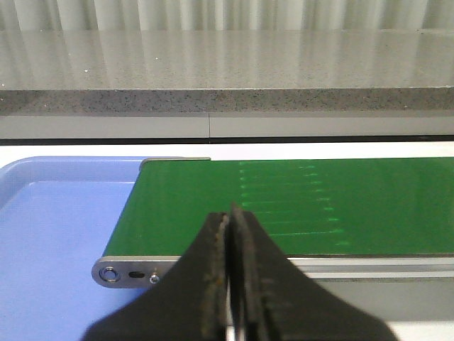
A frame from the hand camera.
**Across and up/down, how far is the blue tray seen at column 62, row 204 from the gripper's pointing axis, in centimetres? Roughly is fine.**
The sideways and vertical offset from the gripper's axis to the blue tray seen at column 62, row 204 is 20 centimetres to the left and 13 centimetres down.

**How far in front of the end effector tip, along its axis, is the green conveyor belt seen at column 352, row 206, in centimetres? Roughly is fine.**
About 18 centimetres, forward only.

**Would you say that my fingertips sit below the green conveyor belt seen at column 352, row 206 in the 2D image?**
Yes.

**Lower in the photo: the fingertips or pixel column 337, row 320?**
Pixel column 337, row 320 is lower in the photo.

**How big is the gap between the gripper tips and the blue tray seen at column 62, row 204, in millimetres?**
The gap is 371 millimetres.

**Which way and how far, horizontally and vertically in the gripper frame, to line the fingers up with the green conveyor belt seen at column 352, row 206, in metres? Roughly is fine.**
Move the gripper 0.11 metres to the right and 0.08 metres down.

